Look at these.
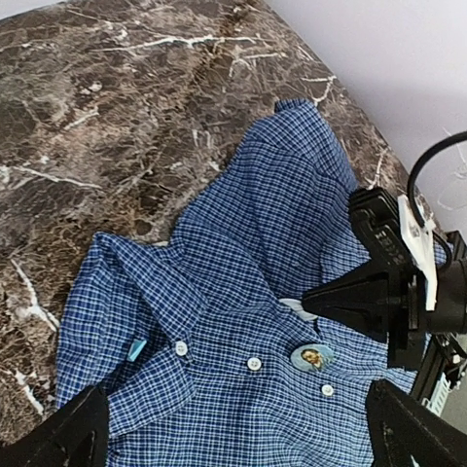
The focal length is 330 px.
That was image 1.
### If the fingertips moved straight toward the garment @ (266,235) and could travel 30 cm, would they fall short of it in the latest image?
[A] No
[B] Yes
A

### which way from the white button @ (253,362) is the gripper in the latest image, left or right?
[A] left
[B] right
A

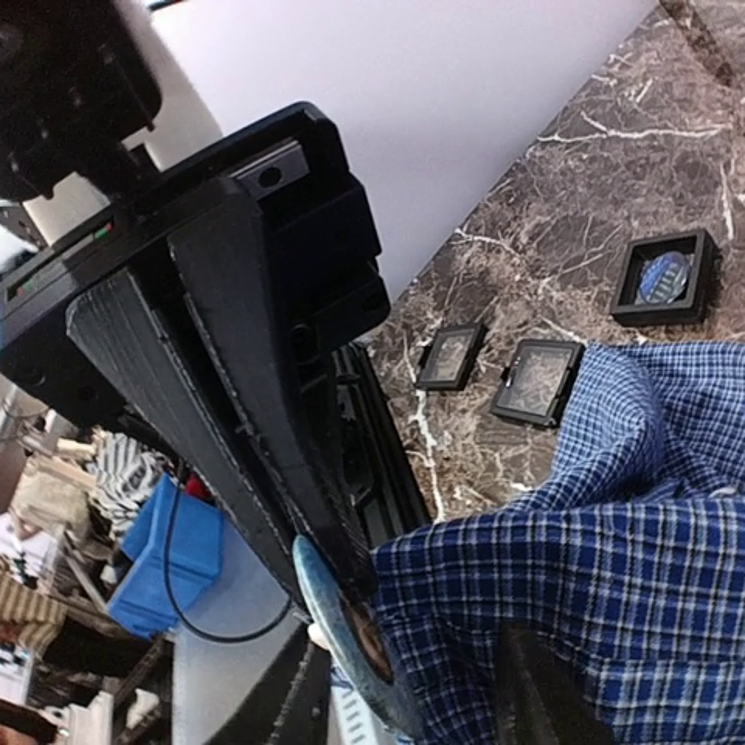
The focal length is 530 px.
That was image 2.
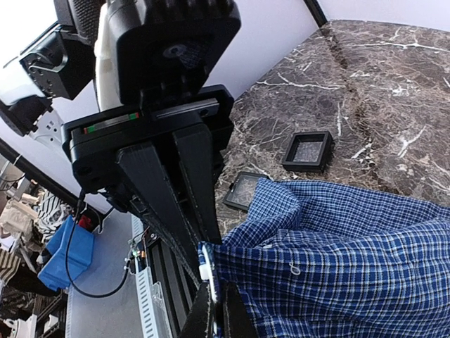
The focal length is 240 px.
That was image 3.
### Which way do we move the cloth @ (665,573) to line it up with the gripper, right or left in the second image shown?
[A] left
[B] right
A

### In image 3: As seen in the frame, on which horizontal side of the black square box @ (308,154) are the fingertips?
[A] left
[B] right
A

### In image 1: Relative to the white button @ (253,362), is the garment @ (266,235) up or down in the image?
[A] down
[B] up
B

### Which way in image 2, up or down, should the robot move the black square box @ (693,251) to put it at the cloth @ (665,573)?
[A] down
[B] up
A

